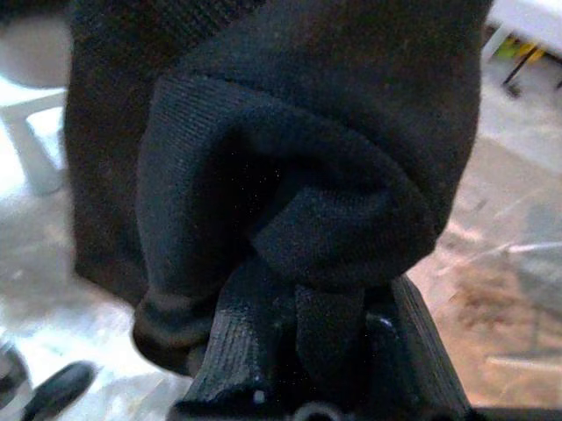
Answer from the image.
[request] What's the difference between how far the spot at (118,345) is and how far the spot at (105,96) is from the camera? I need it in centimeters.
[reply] Roughly 68.7cm farther from the camera.
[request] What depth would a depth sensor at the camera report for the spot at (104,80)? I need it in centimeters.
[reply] Approximately 6.5cm.
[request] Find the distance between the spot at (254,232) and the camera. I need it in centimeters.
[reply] Close to 6.2cm.
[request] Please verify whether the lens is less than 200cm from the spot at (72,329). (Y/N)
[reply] Y
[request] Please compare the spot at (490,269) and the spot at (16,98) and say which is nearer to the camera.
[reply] The spot at (16,98) is closest.
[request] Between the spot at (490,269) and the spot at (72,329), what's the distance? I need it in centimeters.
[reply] Looks like 108.5cm.
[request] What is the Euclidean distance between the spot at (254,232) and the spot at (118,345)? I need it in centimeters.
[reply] 82.5cm or so.
